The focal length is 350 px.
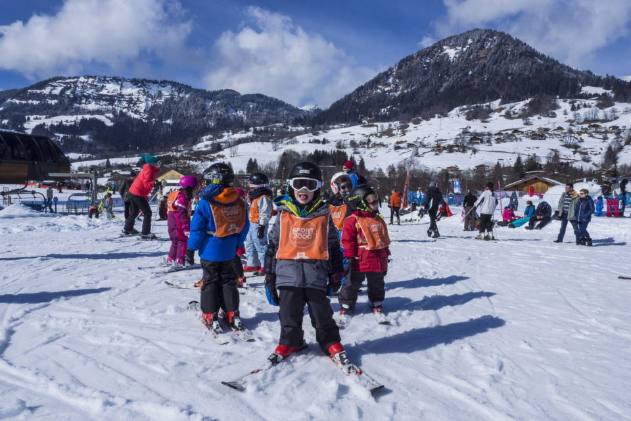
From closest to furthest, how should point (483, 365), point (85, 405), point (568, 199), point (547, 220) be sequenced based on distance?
1. point (85, 405)
2. point (483, 365)
3. point (568, 199)
4. point (547, 220)

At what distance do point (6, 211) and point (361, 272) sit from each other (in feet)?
62.7

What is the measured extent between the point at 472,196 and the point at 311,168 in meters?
13.2

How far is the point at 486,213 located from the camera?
1098cm

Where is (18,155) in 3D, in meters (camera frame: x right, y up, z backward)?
(-10.51, 1.94, -12.42)

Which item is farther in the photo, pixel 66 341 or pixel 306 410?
pixel 66 341

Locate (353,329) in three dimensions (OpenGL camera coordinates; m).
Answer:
(0.38, -1.21, -3.57)

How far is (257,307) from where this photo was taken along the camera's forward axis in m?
4.14

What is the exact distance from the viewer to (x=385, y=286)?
213 inches

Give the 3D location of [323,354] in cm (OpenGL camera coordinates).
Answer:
(6, -121, -296)

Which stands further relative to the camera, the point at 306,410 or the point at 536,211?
the point at 536,211

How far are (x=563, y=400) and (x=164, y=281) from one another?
4.86m

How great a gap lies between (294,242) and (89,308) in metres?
2.82

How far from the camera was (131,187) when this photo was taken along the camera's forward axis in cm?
777

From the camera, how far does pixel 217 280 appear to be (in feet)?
11.4

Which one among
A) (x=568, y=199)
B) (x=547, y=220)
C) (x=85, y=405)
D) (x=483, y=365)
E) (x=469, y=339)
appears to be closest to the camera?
(x=85, y=405)

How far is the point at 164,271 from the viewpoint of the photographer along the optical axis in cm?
584

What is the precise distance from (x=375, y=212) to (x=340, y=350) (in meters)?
1.69

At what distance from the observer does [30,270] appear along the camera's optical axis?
18.8 feet

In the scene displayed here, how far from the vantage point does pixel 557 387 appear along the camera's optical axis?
255 centimetres

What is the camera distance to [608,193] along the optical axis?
69.7 ft

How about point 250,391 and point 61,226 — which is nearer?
point 250,391

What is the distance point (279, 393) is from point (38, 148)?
50.3 ft
